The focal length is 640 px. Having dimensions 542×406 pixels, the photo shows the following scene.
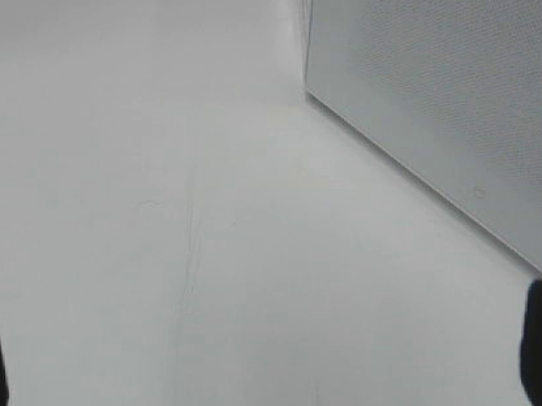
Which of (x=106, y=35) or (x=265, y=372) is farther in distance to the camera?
(x=106, y=35)

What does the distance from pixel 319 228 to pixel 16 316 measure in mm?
211

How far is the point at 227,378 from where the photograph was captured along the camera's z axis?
0.39 meters

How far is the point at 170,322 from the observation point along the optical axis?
0.41 metres

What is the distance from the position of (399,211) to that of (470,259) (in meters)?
0.06

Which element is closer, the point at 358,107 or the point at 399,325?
the point at 399,325

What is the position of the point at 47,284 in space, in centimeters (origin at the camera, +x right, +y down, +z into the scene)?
(-14.8, 5.4, 42.9)

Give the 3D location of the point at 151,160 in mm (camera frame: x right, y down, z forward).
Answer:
(-94, -33, 505)

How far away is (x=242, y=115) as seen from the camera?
54.2 centimetres

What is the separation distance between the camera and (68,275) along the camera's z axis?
1.424 feet

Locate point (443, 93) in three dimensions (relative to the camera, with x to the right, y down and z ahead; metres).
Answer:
(0.114, -0.073, 0.423)

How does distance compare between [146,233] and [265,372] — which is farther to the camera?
[146,233]

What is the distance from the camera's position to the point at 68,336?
0.41m

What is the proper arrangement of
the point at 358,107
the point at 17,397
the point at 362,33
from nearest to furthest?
the point at 17,397 < the point at 362,33 < the point at 358,107

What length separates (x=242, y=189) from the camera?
488 mm

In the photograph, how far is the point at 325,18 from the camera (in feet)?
1.58

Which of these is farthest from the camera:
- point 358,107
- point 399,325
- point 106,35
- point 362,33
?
point 106,35

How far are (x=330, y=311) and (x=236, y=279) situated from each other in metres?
0.07

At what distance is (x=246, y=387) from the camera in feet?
1.27

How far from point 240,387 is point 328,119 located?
24.8cm

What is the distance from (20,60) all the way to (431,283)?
41.0cm

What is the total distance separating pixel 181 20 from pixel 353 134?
0.731 ft

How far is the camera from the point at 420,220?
1.553ft
